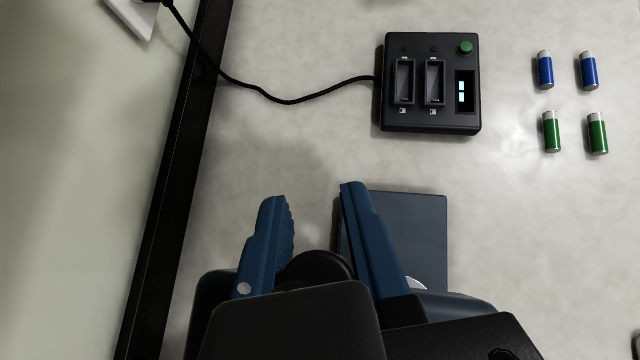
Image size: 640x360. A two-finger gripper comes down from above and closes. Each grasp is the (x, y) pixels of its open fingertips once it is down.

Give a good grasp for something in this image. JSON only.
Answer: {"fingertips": [[577, 133], [608, 135]]}

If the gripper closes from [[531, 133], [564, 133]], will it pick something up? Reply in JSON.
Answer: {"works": true}

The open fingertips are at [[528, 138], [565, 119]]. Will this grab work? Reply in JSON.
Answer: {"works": true}

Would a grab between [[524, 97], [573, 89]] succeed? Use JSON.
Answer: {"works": false, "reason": "slips"}

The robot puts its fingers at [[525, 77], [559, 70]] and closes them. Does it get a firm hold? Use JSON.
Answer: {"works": true}

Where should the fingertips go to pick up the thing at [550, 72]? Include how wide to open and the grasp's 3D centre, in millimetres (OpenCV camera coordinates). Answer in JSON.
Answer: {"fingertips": [[526, 71], [556, 70]], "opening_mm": 36, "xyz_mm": [284, -140, 382]}

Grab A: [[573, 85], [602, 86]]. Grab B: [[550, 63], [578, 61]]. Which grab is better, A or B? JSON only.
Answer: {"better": "A", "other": "finger_hits_object"}

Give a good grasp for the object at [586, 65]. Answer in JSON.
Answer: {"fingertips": [[569, 71], [599, 70]]}

